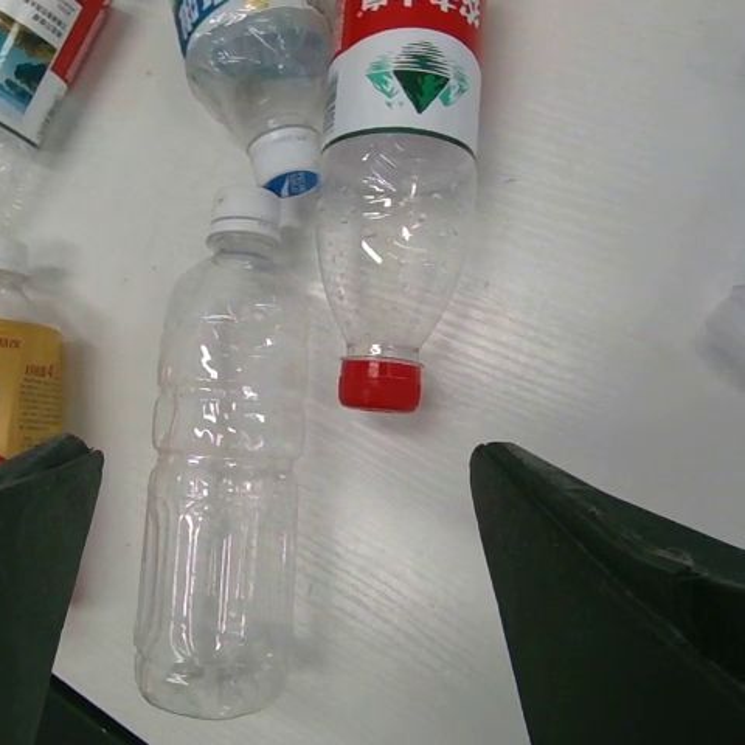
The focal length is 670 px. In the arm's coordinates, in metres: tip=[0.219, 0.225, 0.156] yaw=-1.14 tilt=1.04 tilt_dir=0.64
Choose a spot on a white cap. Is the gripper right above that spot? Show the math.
White cap: at (286, 148)
Going straight down, the gripper lands at: (397, 455)
Offset right in the image ≈ -0.037 m
Offset up in the image ≈ 0.126 m
Image right, in the arm's axes = (cos(yaw), sin(yaw)) = (cos(-1.14), sin(-1.14)) = (0.418, -0.909)
Image up, in the arm's axes = (-sin(yaw), cos(yaw)) = (0.909, 0.418)
Move = offset right × image right + offset up × image up = -0.037 × (0.418, -0.909) + 0.126 × (0.909, 0.418) = (0.099, 0.086) m
New position = tip + move = (0.219, 0.225) + (0.099, 0.086) = (0.318, 0.311) m
Distance to move = √(0.099² + 0.086²) = 0.131 m
Lined up (within 0.02 m)? 0.131 ≥ 0.02, so no
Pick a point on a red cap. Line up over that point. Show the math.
Red cap: at (377, 381)
Going straight down, the gripper lands at: (397, 455)
Offset right in the image ≈ 0.000 m
Offset up in the image ≈ 0.027 m
Image right, in the arm's axes = (cos(yaw), sin(yaw)) = (cos(-1.14), sin(-1.14)) = (0.418, -0.909)
Image up, in the arm's axes = (-sin(yaw), cos(yaw)) = (0.909, 0.418)
Move = offset right × image right + offset up × image up = 0.000 × (0.418, -0.909) + 0.027 × (0.909, 0.418) = (0.025, 0.011) m
New position = tip + move = (0.219, 0.225) + (0.025, 0.011) = (0.244, 0.236) m
Distance to move = √(0.025² + 0.011²) = 0.027 m
Already lined up (within 0.02 m)? 0.027 ≥ 0.02, so no
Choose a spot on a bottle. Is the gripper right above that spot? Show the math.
Bottle: at (213, 635)
Going straight down, the gripper lands at: (397, 455)
Offset right in the image ≈ -0.060 m
Offset up in the image ≈ -0.068 m
Image right, in the arm's axes = (cos(yaw), sin(yaw)) = (cos(-1.14), sin(-1.14)) = (0.418, -0.909)
Image up, in the arm's axes = (-sin(yaw), cos(yaw)) = (0.909, 0.418)
Move = offset right × image right + offset up × image up = -0.060 × (0.418, -0.909) + (-0.068) × (0.909, 0.418) = (-0.087, 0.026) m
New position = tip + move = (0.219, 0.225) + (-0.087, 0.026) = (0.132, 0.251) m
Distance to move = √((-0.087)² + 0.026²) = 0.091 m
Lined up (within 0.02 m)? 0.091 ≥ 0.02, so no
